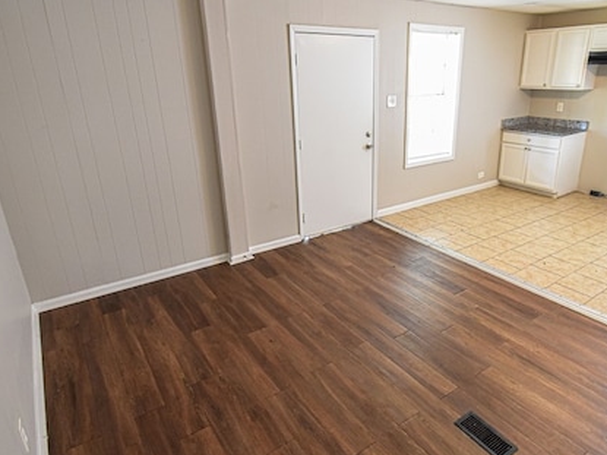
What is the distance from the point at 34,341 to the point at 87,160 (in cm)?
131

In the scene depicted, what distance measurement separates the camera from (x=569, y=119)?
5.47 meters

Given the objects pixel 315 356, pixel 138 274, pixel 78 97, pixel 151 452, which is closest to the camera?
pixel 151 452

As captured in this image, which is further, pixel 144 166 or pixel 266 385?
pixel 144 166

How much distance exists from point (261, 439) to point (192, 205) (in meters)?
2.26

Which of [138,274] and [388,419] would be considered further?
[138,274]

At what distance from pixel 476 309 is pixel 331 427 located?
1508 mm

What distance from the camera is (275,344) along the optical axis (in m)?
2.87

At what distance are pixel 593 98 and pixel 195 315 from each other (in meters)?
5.62

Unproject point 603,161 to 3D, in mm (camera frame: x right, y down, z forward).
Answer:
(4138, -906, 5182)

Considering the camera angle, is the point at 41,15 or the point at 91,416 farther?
the point at 41,15

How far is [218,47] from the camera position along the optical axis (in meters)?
3.49

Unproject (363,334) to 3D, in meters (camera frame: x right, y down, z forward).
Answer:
(0.43, 0.75, 2.89)

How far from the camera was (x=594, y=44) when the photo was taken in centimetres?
469

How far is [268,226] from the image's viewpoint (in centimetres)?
427

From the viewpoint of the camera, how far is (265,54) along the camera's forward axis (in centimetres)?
378

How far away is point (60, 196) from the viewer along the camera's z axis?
3.34 meters

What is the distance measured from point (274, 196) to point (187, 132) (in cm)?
100

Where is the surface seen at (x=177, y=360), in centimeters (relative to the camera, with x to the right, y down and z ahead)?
(-78, 85, 280)

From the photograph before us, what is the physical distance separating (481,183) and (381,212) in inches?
77.7

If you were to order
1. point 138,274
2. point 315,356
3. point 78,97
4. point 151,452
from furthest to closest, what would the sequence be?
1. point 138,274
2. point 78,97
3. point 315,356
4. point 151,452

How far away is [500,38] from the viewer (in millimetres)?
5268

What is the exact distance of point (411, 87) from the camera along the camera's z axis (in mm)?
4808
